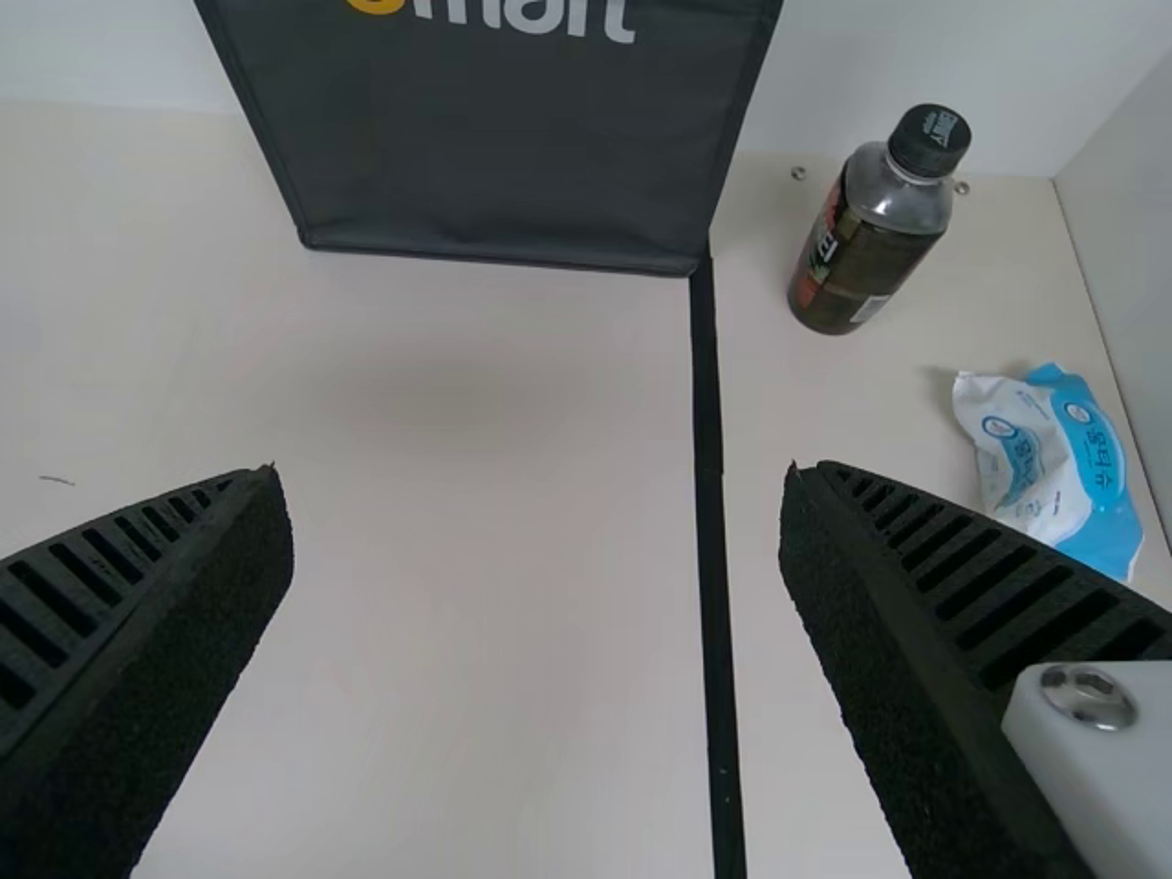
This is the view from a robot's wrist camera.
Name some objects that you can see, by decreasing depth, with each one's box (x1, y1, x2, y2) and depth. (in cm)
blue white plastic packet: [952, 364, 1143, 582], 42.5 cm
dark plastic bottle: [789, 104, 971, 335], 41.4 cm

